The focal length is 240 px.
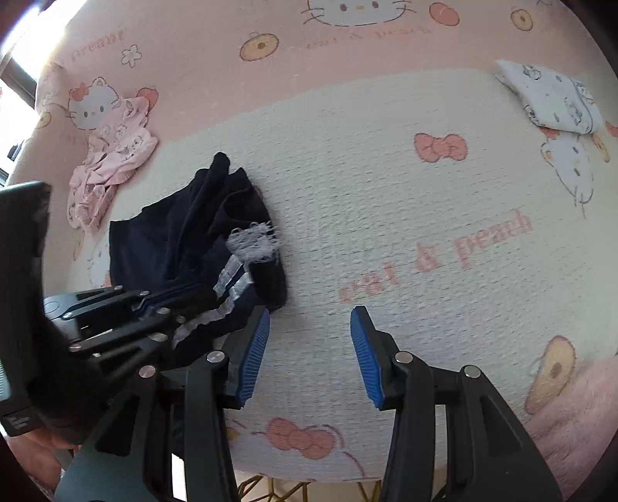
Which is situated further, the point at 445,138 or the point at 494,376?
the point at 445,138

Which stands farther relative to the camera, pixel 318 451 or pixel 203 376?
pixel 318 451

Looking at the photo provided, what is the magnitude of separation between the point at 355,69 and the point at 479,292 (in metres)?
0.279

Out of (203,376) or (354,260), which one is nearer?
(203,376)

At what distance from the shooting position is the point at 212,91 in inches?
11.39

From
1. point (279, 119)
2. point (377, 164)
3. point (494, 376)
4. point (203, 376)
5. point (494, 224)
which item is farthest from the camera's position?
point (279, 119)

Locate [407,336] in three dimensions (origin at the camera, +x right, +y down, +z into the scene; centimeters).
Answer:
(6.3, 4.9, 13.3)

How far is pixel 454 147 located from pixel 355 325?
173mm

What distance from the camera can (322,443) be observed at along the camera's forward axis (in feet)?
0.406

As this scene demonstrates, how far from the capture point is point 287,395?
140 millimetres

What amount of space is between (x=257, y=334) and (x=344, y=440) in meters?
0.103

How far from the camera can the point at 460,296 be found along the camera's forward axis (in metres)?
0.130

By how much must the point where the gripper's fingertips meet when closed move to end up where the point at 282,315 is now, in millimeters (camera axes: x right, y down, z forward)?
(-18, 3, 29)

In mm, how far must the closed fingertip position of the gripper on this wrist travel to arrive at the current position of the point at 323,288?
34

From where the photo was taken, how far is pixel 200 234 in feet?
0.521

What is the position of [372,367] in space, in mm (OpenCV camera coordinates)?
(23, 39, 77)

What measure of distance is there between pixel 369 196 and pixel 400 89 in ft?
0.495

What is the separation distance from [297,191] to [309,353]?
0.398 ft

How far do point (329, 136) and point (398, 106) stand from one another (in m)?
0.080

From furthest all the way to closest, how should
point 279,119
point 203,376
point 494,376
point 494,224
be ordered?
point 279,119 → point 494,224 → point 494,376 → point 203,376

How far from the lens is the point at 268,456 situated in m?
0.128

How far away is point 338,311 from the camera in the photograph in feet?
0.491

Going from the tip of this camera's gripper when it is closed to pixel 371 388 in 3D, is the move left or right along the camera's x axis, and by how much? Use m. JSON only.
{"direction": "right", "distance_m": 0.022}

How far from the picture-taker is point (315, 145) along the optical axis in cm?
19.6

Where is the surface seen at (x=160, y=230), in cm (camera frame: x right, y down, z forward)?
(-14.9, -2.8, 21.0)

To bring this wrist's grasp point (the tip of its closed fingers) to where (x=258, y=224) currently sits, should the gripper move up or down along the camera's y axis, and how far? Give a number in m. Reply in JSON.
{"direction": "up", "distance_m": 0.060}

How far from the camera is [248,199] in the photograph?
0.172 m
